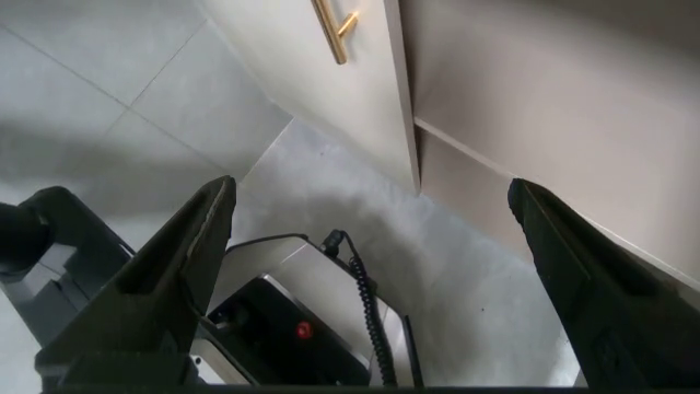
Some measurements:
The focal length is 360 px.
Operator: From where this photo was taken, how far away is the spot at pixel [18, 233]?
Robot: 43.5 cm
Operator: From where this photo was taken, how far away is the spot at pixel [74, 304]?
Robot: 42.1 cm
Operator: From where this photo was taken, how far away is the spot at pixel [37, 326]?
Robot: 42.6 cm
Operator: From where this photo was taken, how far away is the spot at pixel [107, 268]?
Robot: 43.6 cm
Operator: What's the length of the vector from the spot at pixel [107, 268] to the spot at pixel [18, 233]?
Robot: 11.6 cm
